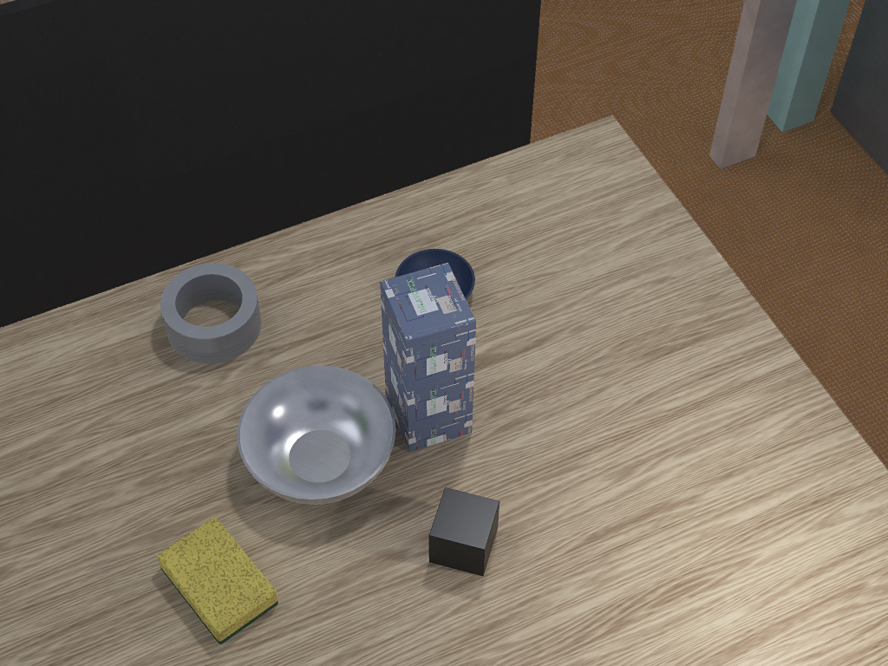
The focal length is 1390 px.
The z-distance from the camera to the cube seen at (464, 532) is 1.39 m.
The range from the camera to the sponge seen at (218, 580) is 1.39 m.
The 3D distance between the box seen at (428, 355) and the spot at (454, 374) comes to 0.05 m.
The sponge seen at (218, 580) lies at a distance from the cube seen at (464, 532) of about 0.25 m.
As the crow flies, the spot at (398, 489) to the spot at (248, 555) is 0.17 m.
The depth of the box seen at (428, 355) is 1.38 m.
